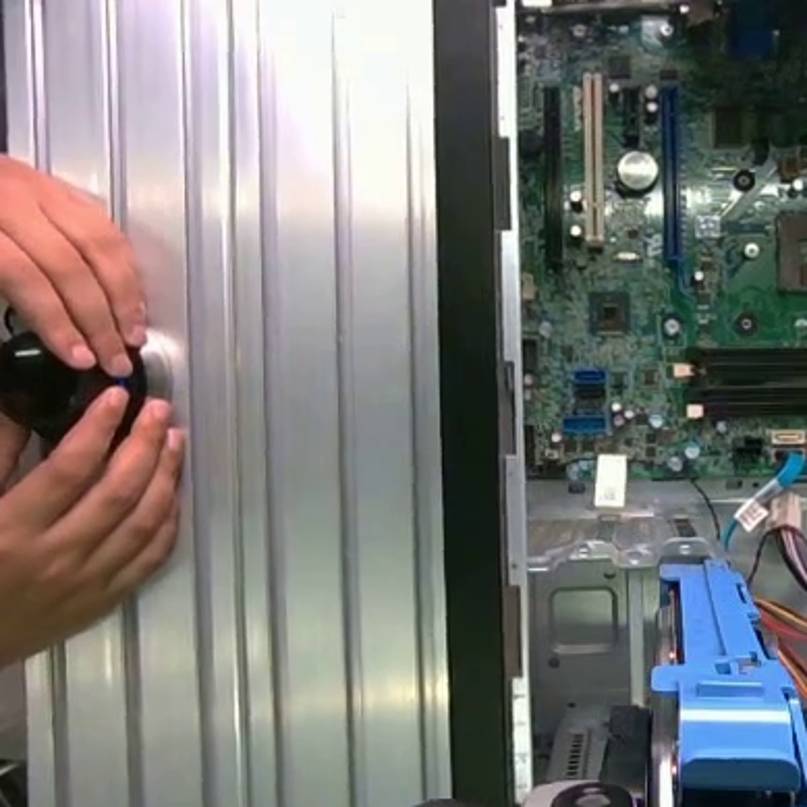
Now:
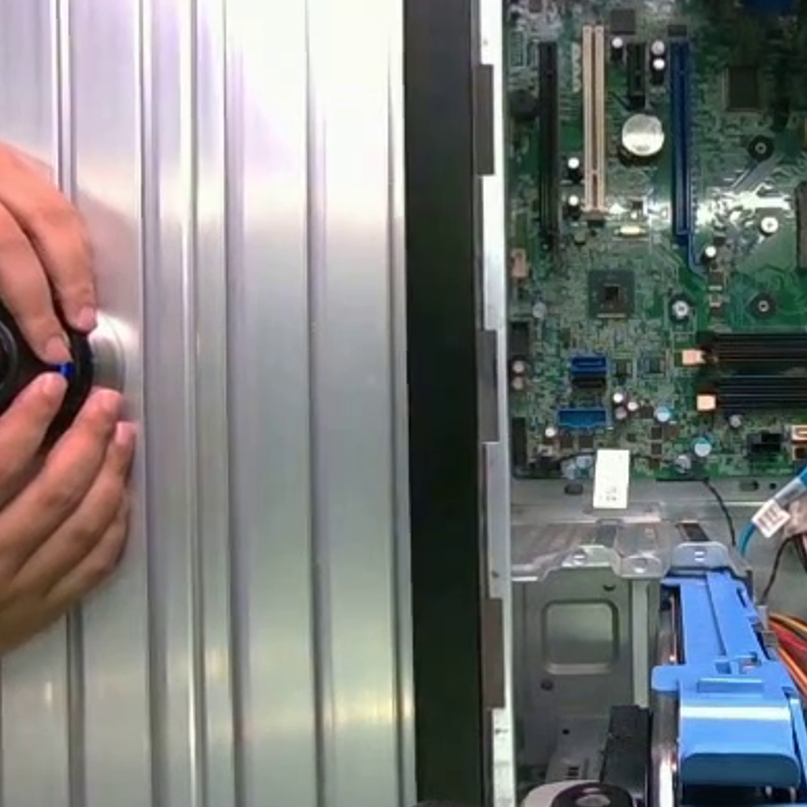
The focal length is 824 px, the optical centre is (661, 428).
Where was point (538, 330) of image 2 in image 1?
[544, 347]
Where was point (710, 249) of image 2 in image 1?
[698, 273]
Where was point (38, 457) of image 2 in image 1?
[103, 463]
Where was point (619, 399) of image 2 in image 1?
[617, 408]
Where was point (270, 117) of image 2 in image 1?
[301, 153]
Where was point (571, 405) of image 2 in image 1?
[574, 413]
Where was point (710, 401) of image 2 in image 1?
[698, 409]
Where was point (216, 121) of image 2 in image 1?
[252, 157]
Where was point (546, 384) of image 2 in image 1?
[552, 395]
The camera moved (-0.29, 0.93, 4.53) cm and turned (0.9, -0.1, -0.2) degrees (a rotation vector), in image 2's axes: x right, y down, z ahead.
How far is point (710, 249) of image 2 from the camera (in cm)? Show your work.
In image 1: (698, 273)
Lens distortion: small
Without the rotation = (698, 273) rotated by (-0.9, 0.1, 0.2) degrees = (700, 286)
Shift in y = 286 - 249 = 37 px
Pixels from centre = 286 - 428 = -142 px
Depth = (focal length · move down - pixels from centre · move ahead) / shift = (824 · 0.93 - (-142) · 4.53) / 37 = (766.32 - (-643.26)) / 37 = 1409.58 / 37 = 38.1 cm
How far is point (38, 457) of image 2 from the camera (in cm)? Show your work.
In image 1: (103, 463)
Lens distortion: too large to triangulate
Estimated depth ≈ 35.6 cm
